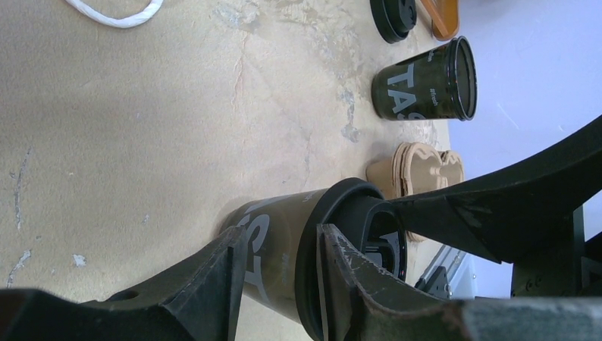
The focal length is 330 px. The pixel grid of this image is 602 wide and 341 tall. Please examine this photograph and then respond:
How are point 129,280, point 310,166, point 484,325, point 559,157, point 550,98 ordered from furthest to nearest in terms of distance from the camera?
point 550,98 → point 310,166 → point 129,280 → point 559,157 → point 484,325

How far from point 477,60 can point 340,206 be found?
58.7 centimetres

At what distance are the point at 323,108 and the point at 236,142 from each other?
113 mm

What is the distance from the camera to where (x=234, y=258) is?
4.48 inches

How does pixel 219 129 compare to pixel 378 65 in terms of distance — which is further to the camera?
pixel 378 65

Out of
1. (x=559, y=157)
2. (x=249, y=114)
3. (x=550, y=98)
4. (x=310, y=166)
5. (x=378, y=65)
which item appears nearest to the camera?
(x=559, y=157)

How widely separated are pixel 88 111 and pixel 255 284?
4.88 inches

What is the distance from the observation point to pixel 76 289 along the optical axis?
156 mm

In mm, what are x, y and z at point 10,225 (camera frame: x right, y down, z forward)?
(-127, 24, 139)

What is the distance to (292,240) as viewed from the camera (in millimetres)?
155

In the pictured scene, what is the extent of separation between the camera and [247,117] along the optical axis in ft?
0.803

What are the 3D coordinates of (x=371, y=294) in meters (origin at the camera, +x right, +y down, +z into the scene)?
(0.016, 0.029, 0.075)

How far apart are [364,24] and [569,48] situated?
38.3 cm

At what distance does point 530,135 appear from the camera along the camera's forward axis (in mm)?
583

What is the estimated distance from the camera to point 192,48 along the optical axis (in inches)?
8.34

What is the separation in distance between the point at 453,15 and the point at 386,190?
386 millimetres

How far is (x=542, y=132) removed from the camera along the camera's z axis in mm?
570

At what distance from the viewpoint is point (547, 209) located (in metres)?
0.142

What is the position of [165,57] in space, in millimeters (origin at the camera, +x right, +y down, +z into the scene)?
(-82, -68, 197)

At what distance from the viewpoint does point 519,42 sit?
0.562 m

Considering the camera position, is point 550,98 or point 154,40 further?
point 550,98

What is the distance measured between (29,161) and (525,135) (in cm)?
69.1

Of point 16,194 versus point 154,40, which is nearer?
point 16,194
